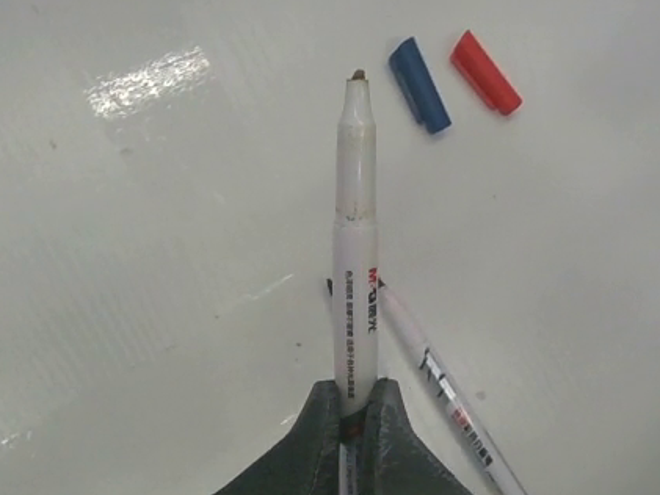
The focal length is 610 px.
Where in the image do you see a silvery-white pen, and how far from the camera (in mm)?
[353, 224], 131 mm

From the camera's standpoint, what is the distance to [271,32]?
261 mm

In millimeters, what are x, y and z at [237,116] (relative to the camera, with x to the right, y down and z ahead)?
(-36, -52, 251)

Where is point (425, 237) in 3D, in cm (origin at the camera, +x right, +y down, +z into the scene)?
(4.3, -0.4, 26.9)

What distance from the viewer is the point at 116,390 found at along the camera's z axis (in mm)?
223

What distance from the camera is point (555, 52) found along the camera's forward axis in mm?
305

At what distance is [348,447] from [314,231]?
14.7 cm

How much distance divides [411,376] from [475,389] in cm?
3.3

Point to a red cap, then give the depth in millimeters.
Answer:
[486,72], 280 millimeters

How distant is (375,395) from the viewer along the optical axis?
5.00 inches

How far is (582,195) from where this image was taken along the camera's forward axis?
29.8 centimetres

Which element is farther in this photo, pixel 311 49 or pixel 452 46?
pixel 452 46

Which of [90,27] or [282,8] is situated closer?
[90,27]

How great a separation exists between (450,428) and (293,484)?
0.189 m

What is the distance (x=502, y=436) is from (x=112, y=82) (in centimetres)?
21.8

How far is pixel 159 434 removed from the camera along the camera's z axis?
0.225 meters

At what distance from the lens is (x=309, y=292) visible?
25.0 centimetres

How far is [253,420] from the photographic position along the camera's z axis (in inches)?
9.26

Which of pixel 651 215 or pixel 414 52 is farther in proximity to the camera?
pixel 651 215

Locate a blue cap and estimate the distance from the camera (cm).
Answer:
(420,83), 26.9 cm
